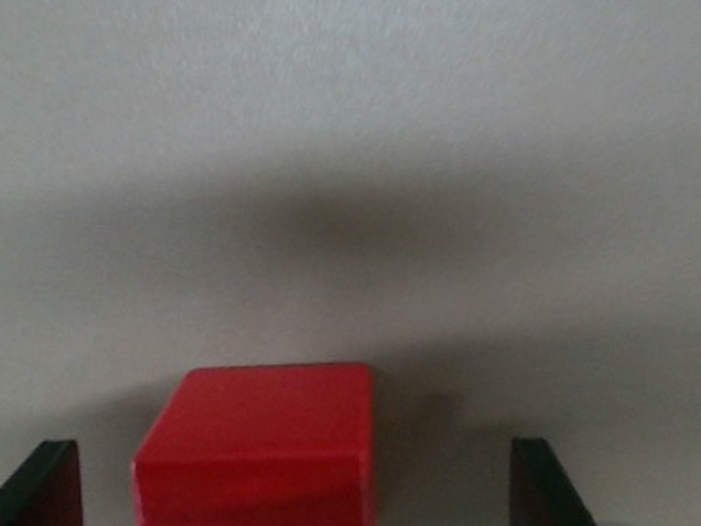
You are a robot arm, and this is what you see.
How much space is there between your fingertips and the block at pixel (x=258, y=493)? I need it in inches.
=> 0.8 in.
